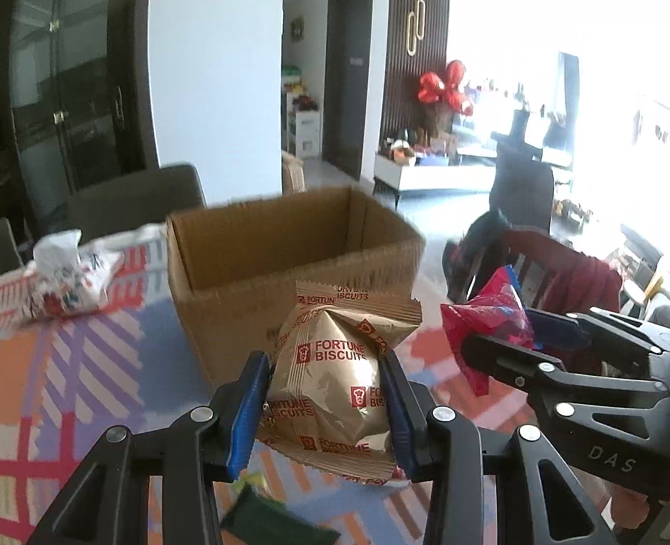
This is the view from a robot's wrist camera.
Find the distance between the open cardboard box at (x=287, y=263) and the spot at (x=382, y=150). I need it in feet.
7.6 feet
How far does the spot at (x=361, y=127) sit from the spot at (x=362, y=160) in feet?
1.1 feet
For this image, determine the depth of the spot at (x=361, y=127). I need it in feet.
8.9 feet
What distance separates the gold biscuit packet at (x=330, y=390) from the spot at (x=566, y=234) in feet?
7.3 feet
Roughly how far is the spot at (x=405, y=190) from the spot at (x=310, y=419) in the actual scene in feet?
8.1 feet
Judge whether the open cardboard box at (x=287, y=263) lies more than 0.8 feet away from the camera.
Yep
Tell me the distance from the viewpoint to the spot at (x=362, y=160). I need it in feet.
9.1 feet
